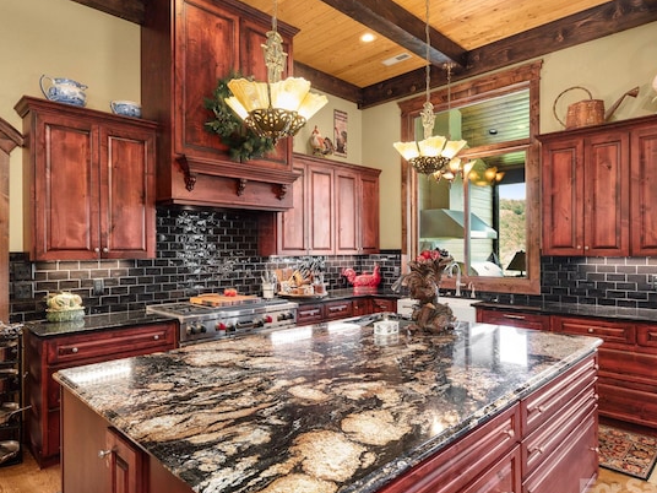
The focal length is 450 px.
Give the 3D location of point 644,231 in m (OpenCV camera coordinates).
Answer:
(2.55, -0.12, 3.72)

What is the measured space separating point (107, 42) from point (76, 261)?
1.88 metres

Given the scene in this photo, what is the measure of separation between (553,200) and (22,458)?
4751 mm

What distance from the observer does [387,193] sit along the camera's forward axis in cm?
592

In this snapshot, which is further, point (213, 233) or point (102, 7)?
point (213, 233)

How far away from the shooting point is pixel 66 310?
127 inches

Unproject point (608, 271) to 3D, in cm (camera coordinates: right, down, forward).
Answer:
(256, 23, 418)

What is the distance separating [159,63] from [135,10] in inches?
23.5

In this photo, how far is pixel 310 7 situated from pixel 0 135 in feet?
8.94

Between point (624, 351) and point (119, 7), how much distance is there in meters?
4.98

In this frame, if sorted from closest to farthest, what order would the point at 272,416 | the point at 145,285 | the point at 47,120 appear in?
the point at 272,416 → the point at 47,120 → the point at 145,285

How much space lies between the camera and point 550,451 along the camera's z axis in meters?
1.97

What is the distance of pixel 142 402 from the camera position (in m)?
1.41

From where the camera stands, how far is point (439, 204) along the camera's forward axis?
5669 millimetres

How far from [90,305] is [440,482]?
10.7 feet

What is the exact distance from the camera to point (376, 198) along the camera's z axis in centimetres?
596

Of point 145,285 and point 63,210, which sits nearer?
point 63,210

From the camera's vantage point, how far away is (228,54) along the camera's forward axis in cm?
392

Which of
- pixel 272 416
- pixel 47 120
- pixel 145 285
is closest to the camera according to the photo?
pixel 272 416

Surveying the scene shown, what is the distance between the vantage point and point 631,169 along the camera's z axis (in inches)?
148

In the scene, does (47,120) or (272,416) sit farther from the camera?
(47,120)

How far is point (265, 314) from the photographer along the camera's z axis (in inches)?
160

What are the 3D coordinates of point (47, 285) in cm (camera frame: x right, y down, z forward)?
(-217, 30, 337)
